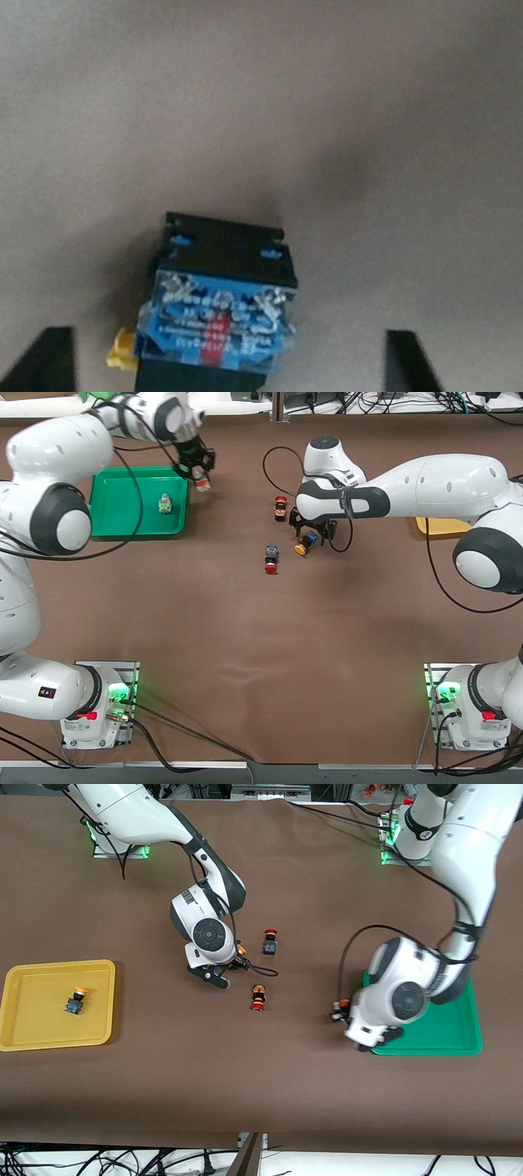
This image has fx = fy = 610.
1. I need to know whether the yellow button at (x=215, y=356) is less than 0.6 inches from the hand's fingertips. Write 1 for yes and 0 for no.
0
